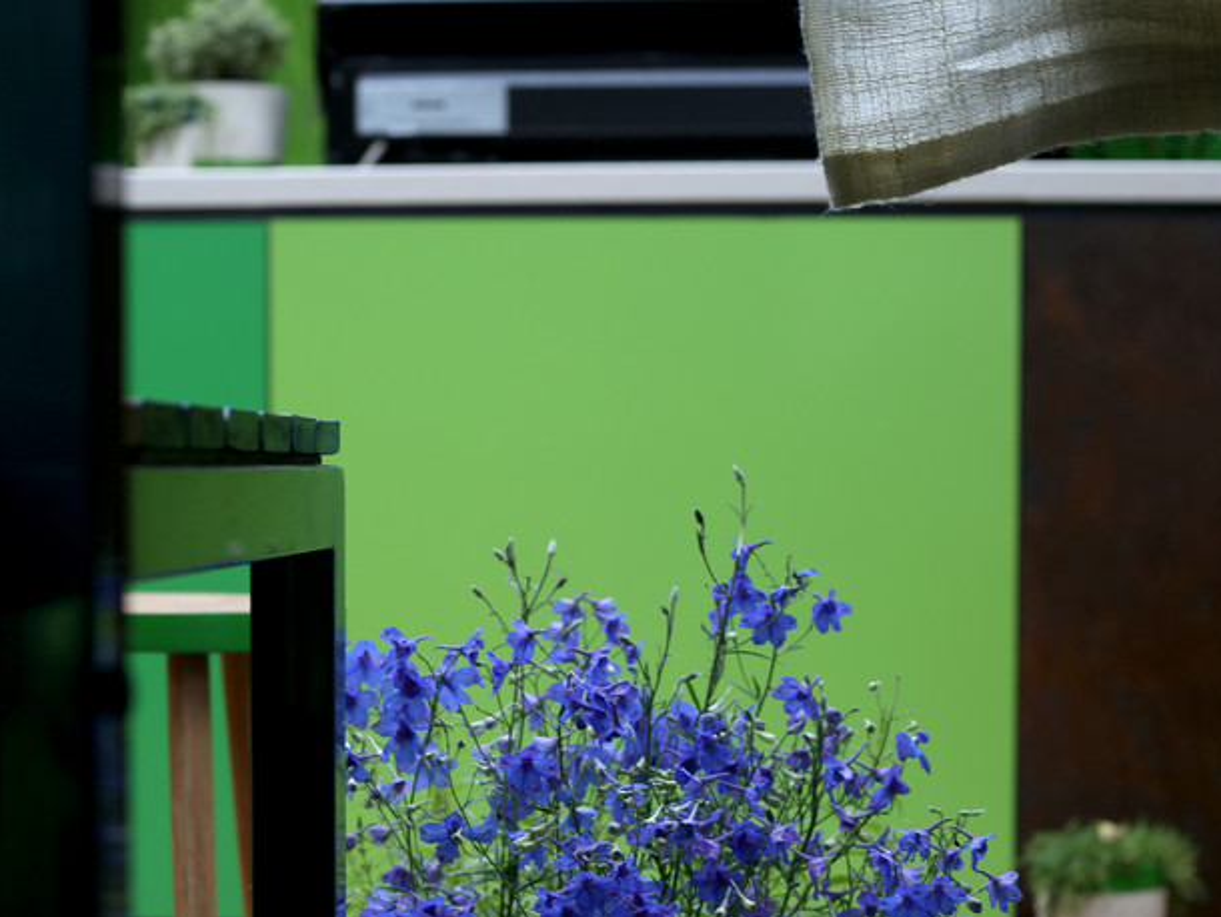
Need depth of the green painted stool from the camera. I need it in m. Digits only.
2.73
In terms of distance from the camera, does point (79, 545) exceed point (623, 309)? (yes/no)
no
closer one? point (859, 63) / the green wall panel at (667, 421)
point (859, 63)
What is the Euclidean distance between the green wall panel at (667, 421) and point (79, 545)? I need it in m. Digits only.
2.08
